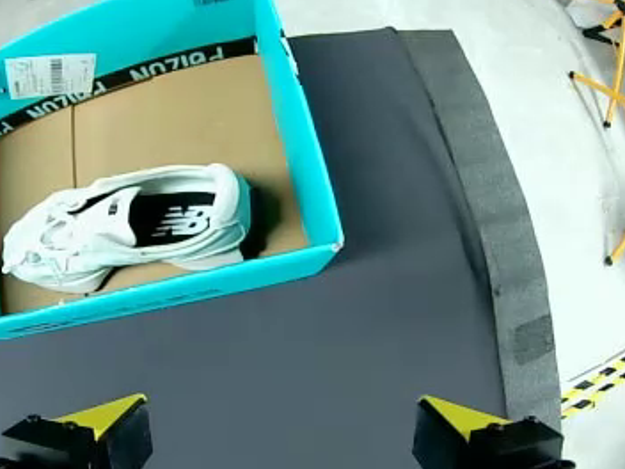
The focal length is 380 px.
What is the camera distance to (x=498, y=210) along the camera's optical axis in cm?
41.9

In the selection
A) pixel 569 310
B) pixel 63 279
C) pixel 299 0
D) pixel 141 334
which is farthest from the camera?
pixel 299 0

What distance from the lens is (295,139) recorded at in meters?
0.315

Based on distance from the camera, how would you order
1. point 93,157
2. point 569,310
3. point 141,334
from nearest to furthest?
point 141,334
point 93,157
point 569,310

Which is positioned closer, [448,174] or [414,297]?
[414,297]

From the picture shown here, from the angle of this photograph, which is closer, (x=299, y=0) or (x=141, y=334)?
(x=141, y=334)

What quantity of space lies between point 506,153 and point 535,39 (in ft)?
5.455

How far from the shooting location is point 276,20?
0.269 meters

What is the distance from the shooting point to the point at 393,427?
35.8cm

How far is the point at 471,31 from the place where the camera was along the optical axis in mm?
1457

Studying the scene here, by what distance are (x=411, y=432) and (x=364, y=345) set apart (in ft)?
0.377

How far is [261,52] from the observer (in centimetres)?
39.1

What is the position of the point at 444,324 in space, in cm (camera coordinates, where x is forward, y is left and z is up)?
(38.5, -14.7, -9.6)

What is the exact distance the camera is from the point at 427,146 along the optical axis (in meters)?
0.426

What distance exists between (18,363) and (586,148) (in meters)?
2.034

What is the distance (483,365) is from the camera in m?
0.379

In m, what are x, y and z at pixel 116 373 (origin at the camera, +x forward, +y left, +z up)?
(0.345, 0.212, -0.149)

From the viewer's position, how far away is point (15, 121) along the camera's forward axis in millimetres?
365

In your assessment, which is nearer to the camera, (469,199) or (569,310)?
(469,199)

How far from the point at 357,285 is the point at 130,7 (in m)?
0.369

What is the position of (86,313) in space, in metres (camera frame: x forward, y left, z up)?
(0.253, 0.180, -0.060)

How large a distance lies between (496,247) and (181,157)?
378 mm

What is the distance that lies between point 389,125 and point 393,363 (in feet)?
0.889
